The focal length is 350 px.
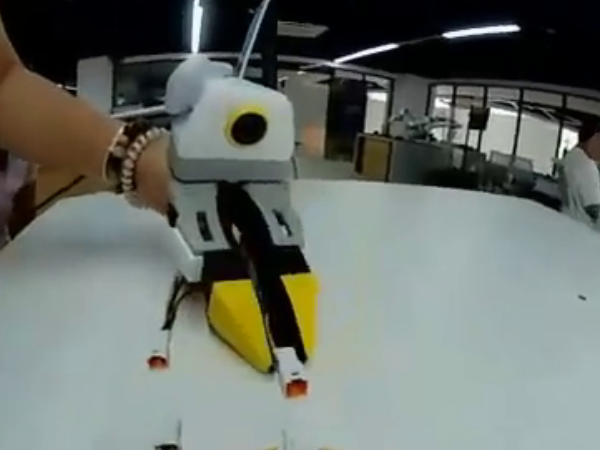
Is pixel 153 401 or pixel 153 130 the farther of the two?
pixel 153 130

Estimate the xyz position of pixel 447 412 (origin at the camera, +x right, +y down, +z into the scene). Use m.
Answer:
(0.071, 0.084, 0.136)

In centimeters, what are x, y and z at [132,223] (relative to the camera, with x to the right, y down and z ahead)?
(-19.6, -0.9, 38.0)

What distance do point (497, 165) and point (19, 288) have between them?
17.057 feet

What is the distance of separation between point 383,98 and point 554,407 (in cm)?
621.2

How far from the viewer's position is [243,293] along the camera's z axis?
0.167 m

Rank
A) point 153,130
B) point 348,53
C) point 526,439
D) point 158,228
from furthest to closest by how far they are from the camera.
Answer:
point 348,53 > point 158,228 > point 153,130 > point 526,439

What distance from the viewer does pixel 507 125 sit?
4.807 metres

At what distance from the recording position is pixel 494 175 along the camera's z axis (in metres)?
4.363

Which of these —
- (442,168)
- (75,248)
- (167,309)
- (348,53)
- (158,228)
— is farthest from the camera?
(348,53)

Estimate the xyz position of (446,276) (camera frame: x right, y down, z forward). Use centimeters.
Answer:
(13.0, 4.1, 29.0)

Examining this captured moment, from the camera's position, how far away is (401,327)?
0.671 feet

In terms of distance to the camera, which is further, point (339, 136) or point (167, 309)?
point (339, 136)

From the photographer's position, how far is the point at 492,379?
0.521 ft

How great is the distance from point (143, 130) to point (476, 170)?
5.078 metres

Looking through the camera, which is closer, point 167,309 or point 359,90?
point 167,309

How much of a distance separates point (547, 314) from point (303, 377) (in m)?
0.225

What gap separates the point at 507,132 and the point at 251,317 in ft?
19.534

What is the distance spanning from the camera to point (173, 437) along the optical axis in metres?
0.114

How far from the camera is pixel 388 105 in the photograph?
18.796ft

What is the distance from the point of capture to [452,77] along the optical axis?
17.742 ft

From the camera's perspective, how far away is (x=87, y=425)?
110mm

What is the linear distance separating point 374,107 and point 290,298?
6.113 m
